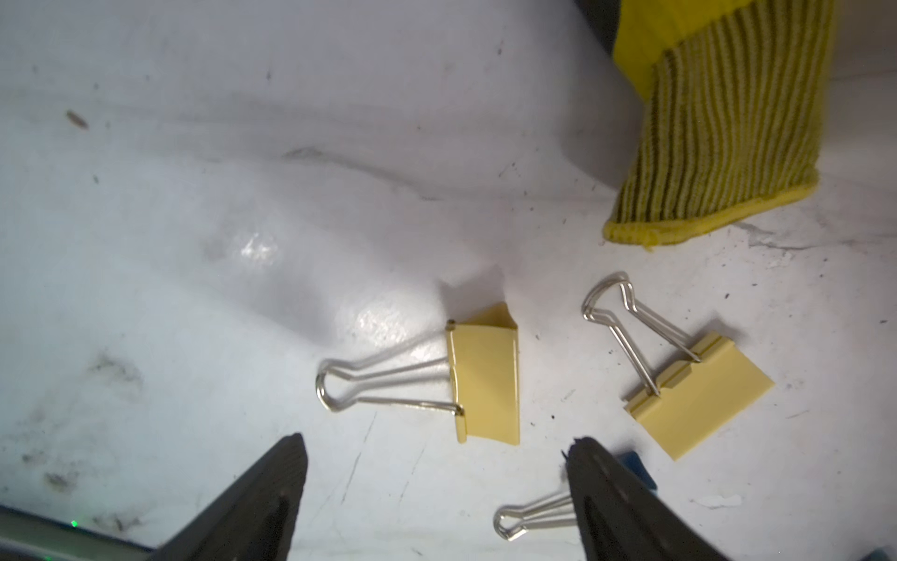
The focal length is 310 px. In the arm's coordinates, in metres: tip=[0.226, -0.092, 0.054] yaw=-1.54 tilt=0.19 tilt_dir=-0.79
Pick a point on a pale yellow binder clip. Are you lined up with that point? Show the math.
Pale yellow binder clip: pixel (686, 402)
Spot straight below the gripper: (428, 371)
Error right in the picture ≈ 0.114 m
Error up in the picture ≈ -0.018 m
Picture right, in the arm's axes = (cos(yaw), sin(yaw)) = (cos(-1.54), sin(-1.54)) = (0.031, -1.000)
Picture up, in the arm's axes = (-sin(yaw), cos(yaw)) = (1.000, 0.031)
Move = error right × picture right + error up × picture up = 0.114 × (0.031, -1.000) + (-0.018) × (1.000, 0.031) = (-0.014, -0.115) m
Target = tip + move = (0.226, -0.092) + (-0.014, -0.115) = (0.212, -0.207) m
Distance to move = √((-0.014)² + (-0.115)²) = 0.116 m
Lined up (within 0.02 m)? 0.116 ≥ 0.02, so no
